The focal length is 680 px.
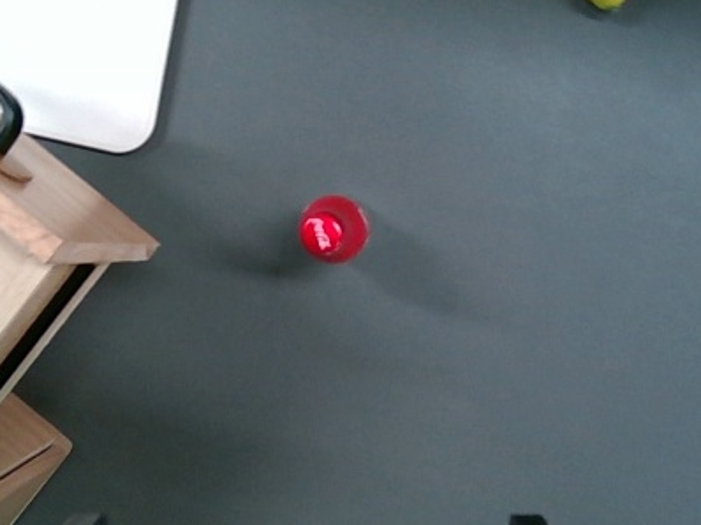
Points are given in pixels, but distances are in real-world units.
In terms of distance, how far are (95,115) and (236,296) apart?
213 mm

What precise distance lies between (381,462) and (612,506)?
0.735 feet

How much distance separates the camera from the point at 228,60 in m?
0.62

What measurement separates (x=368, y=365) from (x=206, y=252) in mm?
186

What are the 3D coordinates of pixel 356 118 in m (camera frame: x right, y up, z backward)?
(0.005, 0.130, -0.622)

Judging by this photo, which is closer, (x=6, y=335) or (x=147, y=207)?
(x=6, y=335)

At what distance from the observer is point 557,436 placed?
635 millimetres

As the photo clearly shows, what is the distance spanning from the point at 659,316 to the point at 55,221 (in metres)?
0.52

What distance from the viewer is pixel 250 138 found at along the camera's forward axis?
2.064 ft

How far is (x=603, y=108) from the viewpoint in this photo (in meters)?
0.61

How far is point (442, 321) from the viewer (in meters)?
0.63

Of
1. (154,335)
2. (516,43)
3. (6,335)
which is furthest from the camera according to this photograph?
(154,335)

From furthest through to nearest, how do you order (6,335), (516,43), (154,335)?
1. (154,335)
2. (516,43)
3. (6,335)

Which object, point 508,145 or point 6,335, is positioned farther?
point 508,145

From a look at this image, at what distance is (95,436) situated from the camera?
66.1cm

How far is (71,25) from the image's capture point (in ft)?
2.06

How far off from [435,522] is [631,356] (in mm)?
243

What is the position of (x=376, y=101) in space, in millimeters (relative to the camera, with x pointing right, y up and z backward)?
(23, 145, -620)

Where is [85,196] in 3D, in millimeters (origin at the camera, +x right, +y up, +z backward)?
(-173, 43, -442)

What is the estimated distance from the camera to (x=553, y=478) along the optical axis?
0.64 metres

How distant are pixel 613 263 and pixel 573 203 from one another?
0.218ft

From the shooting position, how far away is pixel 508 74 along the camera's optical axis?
612 millimetres

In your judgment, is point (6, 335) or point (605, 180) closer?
point (6, 335)
